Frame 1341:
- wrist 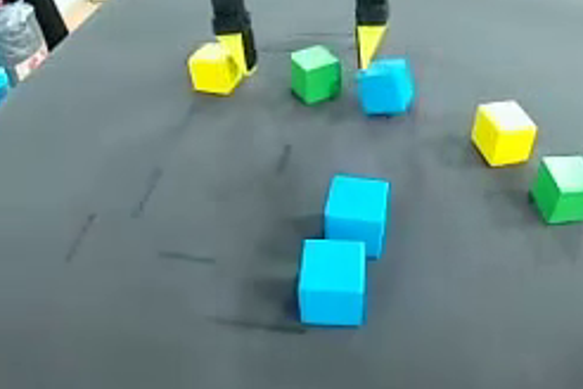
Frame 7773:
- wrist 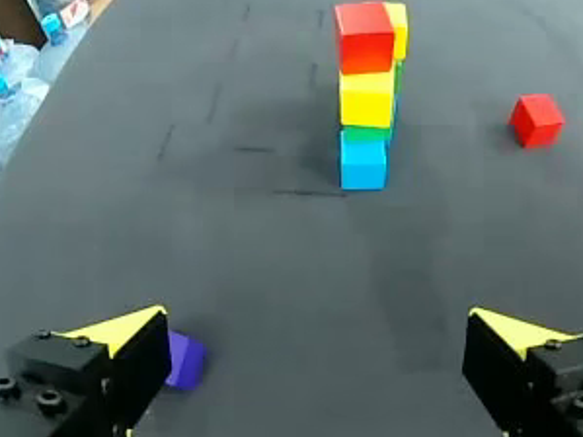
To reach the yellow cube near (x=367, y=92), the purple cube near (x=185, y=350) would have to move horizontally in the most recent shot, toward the right.
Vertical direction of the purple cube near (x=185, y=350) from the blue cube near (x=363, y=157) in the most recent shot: down
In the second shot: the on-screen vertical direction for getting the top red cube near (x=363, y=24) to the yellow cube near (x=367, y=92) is down
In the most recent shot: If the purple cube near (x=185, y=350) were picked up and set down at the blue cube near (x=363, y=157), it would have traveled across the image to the right.
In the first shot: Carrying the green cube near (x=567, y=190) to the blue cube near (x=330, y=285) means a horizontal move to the left in the frame.
